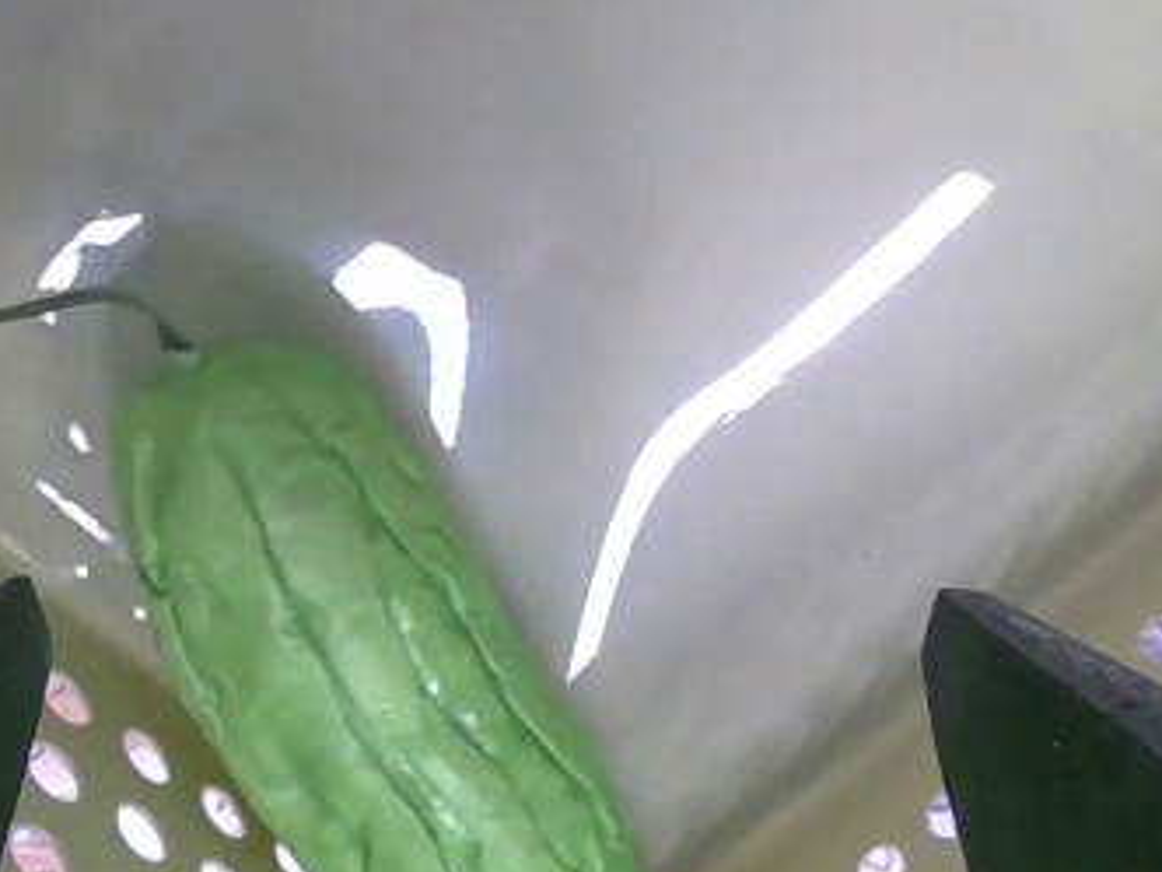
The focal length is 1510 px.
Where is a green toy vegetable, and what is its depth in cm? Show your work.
Pixel: (376, 705)
Edge pixels: (183, 702), (457, 526)
Size in the image = sqrt((457 - 183)^2 + (702 - 526)^2) = 326 px
Actual size ≈ 4.2 cm
Depth = focal length * actual size / size in the image = 1510 * 4.2 / 326 = 19.5 cm
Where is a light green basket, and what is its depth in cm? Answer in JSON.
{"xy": [1044, 68], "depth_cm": 21.5}
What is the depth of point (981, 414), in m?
0.237
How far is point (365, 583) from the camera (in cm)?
18.5
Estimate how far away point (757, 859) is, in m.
0.257
